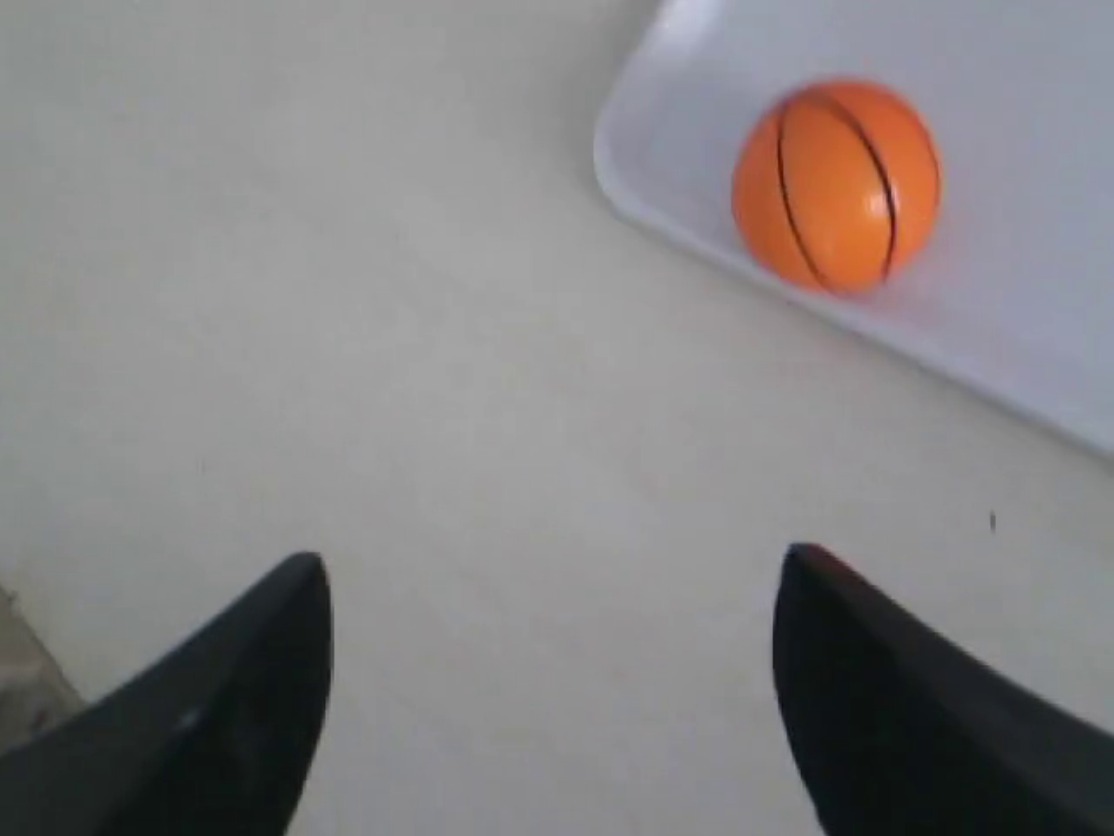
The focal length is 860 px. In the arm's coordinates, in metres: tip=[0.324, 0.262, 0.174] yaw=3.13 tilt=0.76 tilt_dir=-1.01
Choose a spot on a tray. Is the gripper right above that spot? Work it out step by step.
Tray: at (1027, 281)
Going straight down, the gripper lands at: (793, 614)
Error right in the image ≈ 0.076 m
Error up in the image ≈ 0.099 m
Image right, in the arm's axes = (cos(yaw), sin(yaw)) = (cos(3.13), sin(3.13)) = (-1.000, 0.012)
Image up, in the arm's axes = (-sin(yaw), cos(yaw)) = (-0.012, -1.000)
Move = error right × image right + error up × image up = 0.076 × (-1.000, 0.012) + 0.099 × (-0.012, -1.000) = (-0.077, -0.098) m
New position = tip + move = (0.324, 0.262) + (-0.077, -0.098) = (0.247, 0.164) m
Length of the move = √((-0.077)² + (-0.098)²) = 0.125 m
Lined up (within 0.02 m)? 0.125 ≥ 0.02, so no
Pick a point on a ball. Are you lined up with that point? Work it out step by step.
Ball: at (836, 185)
Going straight down, the gripper lands at: (793, 614)
Error right in the image ≈ 0.030 m
Error up in the image ≈ 0.114 m
Image right, in the arm's axes = (cos(yaw), sin(yaw)) = (cos(3.13), sin(3.13)) = (-1.000, 0.012)
Image up, in the arm's axes = (-sin(yaw), cos(yaw)) = (-0.012, -1.000)
Move = error right × image right + error up × image up = 0.030 × (-1.000, 0.012) + 0.114 × (-0.012, -1.000) = (-0.031, -0.114) m
New position = tip + move = (0.324, 0.262) + (-0.031, -0.114) = (0.293, 0.148) m
Length of the move = √((-0.031)² + (-0.114)²) = 0.118 m
Lined up (within 0.02 m)? 0.118 ≥ 0.02, so no
